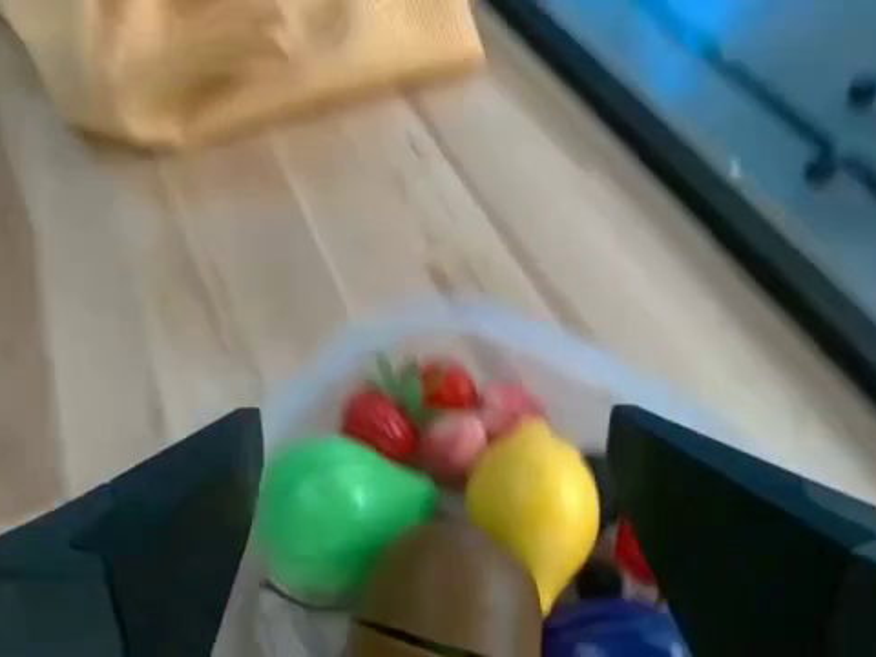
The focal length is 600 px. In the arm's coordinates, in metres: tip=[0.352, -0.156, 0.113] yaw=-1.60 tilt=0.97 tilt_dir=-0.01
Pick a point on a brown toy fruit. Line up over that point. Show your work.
Brown toy fruit: at (451, 592)
Spot straight below the gripper: (434, 534)
Offset right in the image ≈ 0.003 m
Offset up in the image ≈ -0.015 m
Image right, in the arm's axes = (cos(yaw), sin(yaw)) = (cos(-1.60), sin(-1.60)) = (-0.029, -1.000)
Image up, in the arm's axes = (-sin(yaw), cos(yaw)) = (1.000, -0.029)
Move = offset right * image right + offset up * image up = 0.003 * (-0.029, -1.000) + (-0.015) * (1.000, -0.029) = (-0.015, -0.003) m
Target = tip + move = (0.352, -0.156) + (-0.015, -0.003) = (0.337, -0.159) m
Length of the move = sqrt((-0.015)^2 + (-0.003)^2) = 0.015 m
Lined up to begin with (within 0.02 m)? 0.015 < 0.02, so yes
